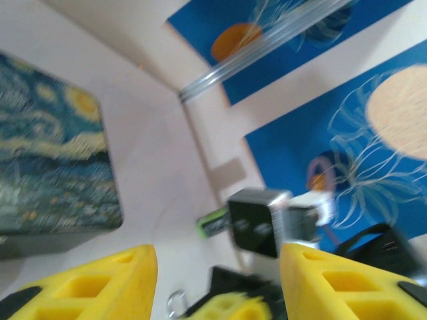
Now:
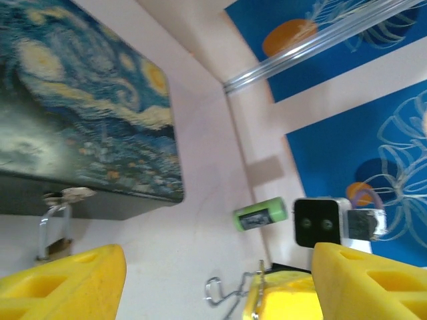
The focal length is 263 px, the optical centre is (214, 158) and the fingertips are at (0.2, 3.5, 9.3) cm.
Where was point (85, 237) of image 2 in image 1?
[19, 277]
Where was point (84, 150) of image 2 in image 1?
out of view
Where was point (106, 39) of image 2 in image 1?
[18, 73]
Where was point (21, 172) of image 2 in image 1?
out of view
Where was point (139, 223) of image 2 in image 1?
[86, 251]
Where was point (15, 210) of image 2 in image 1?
out of view
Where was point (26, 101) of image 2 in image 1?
out of view
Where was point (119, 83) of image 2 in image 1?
[35, 117]
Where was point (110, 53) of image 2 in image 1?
[23, 86]
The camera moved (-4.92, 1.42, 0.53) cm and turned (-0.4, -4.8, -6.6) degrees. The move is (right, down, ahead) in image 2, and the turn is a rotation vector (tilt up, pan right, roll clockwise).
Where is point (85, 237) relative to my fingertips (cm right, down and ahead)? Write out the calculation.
In image 1: (19, 277)
Lens distortion: small
Without the rotation = (19, 277) rotated by (0.4, 4.8, 6.6) degrees = (40, 248)
Shift in x = 40 − 85 = -45 px
Pixels from centre = 40 − 214 = -174 px
Depth = (focal length × move right − pixels from centre × move ahead) / shift = (263 × (-4.92) − (-174) × 0.53) / (-45) = (-1293.96 − (-92.22)) / (-45) = -1201.74 / (-45) = 26.7 cm
Right of the camera = (x − centre x) × depth / focal length = (85 − 214) × 26.7 / 263 = -13.1 cm
Down from the camera = (y − centre y) × depth / focal length = (237 − 158) × 26.7 / 263 = 8.0 cm
Offset = (right, down, depth) − fingertips = (-13.1, 8.0, 26.7) − (0.2, 3.5, 9.3) = (-13.3, 4.5, 17.4) cm
Would closing now pinch that exact spot? no
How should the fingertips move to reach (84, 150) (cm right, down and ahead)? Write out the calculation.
In image 1: out of view, so can't triangulate
Depth ≈ 19.1 cm
Right of the camera = (x − centre x) × depth / focal length = (84 − 214) × 19.1 / 263 = -9.4 cm
Down from the camera = (y − centre y) × depth / focal length = (150 − 158) × 19.1 / 263 = -0.6 cm
Offset = (right, down, depth) − fingertips = (-9.4, -0.6, 19.1) − (0.2, 3.5, 9.3) = (-9.6, -4.1, 9.8) cm
Would closing now pinch that exact spot? no
